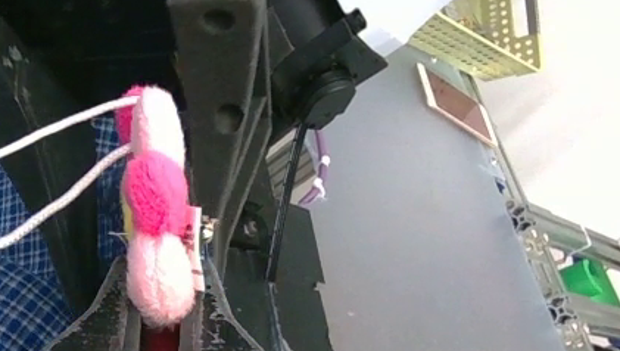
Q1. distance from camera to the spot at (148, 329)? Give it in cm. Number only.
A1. 9.5

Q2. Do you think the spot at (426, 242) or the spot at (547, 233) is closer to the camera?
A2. spot at (426, 242)

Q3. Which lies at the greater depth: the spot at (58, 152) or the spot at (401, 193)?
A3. spot at (401, 193)

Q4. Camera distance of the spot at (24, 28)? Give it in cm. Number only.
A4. 17.2

